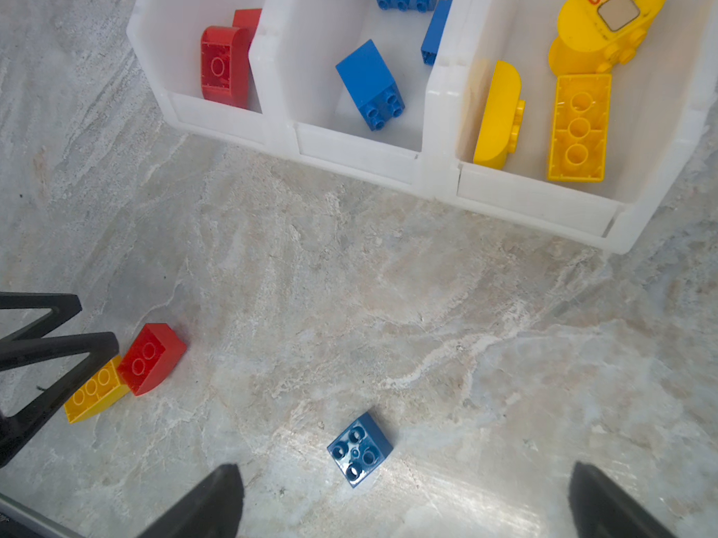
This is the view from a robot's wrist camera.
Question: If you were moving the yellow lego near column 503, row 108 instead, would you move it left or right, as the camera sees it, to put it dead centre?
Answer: left

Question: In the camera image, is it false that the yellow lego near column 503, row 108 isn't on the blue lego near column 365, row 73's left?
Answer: no

